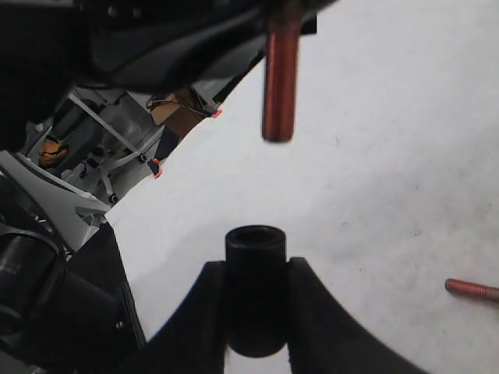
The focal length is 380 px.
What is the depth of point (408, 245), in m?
0.297
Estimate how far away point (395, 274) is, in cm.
28.8
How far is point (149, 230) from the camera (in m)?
0.543
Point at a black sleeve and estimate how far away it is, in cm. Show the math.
Position in the image: (256, 299)
Edge pixels: (253, 225), (260, 356)
Size in pixels = √((260 - 253)² + (356 - 225)²) = 131 px
Real size ≈ 3.6 cm
Distance from the camera = focal length × real size / size in pixels = 380 × 3.6 / 131 = 10.4 cm
